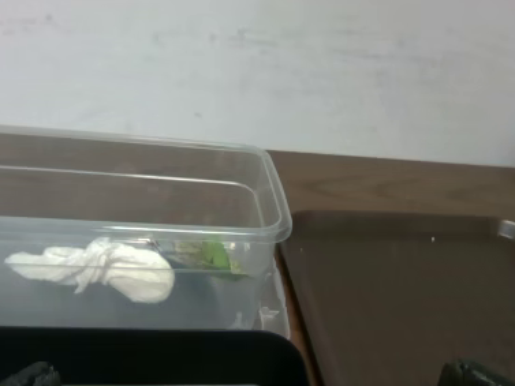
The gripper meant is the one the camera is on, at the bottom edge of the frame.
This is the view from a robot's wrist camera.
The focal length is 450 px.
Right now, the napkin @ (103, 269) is 18.5 centimeters from the gripper tips.
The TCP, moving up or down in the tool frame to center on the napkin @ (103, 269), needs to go 6.4 centimeters down.
